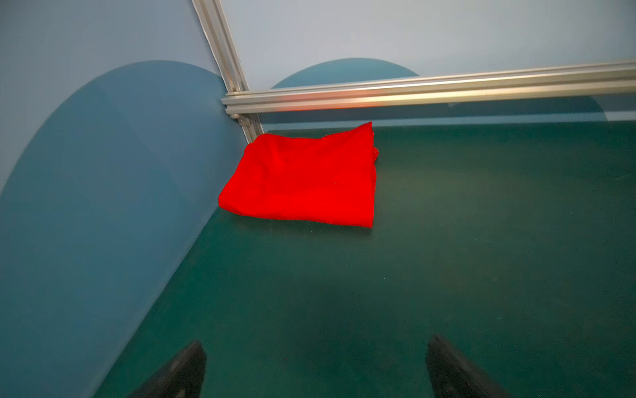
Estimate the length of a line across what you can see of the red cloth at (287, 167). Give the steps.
Actual size ≈ 21.5 cm
Edge pixels: (239, 163), (376, 175)
Size in pixels = √((376 - 239)² + (175 - 163)²) = 138 px
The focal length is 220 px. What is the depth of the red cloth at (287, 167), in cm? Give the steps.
Depth = focal length × actual size / size in pixels = 220 × 21.5 / 138 = 34.3 cm
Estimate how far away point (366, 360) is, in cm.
20.6
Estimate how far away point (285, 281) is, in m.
0.268
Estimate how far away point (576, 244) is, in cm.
24.1
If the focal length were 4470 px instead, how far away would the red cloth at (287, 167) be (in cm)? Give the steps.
Depth = focal length × actual size / size in pixels = 4470 × 21.5 / 138 = 696.4 cm
